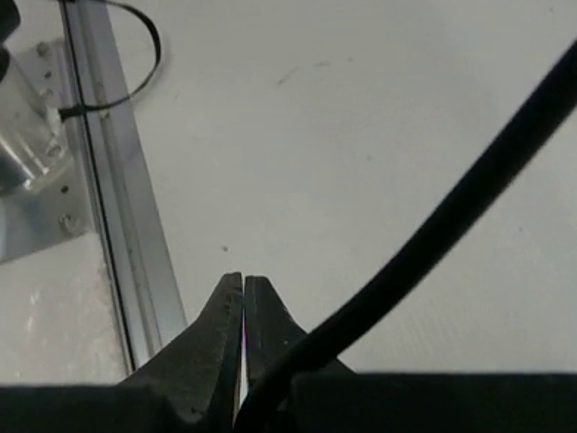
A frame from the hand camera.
### How far is the spot at pixel [249, 249] from me, looking through this camera?
1) 36.6 centimeters
2) 23.9 centimeters
3) 15.6 centimeters
4) 10.2 centimeters
1

### Determine the distance from the spot at pixel [249, 249] to the spot at pixel [306, 271].
1) 3.9 centimeters
2) 5.7 centimeters
1

### Find the distance between the spot at pixel [114, 312] and the camera.
1) 17.5 centimeters
2) 34.8 centimeters
2

### depth of the spot at pixel [351, 118]
1) 63.1 centimeters
2) 97.8 centimeters
3) 151.5 centimeters
4) 40.7 centimeters
4

### closest to cam between the spot at pixel [461, 363] and the spot at pixel [390, 120]?
1) the spot at pixel [390, 120]
2) the spot at pixel [461, 363]
2

### How far away from the viewer does the spot at pixel [306, 271] sit?
1) 194.6 centimeters
2) 62.5 centimeters
3) 35.4 centimeters
4) 110.3 centimeters
3

### From where this photo was taken, how far away is the spot at pixel [336, 240]?
1) 36.2 centimeters
2) 77.0 centimeters
1

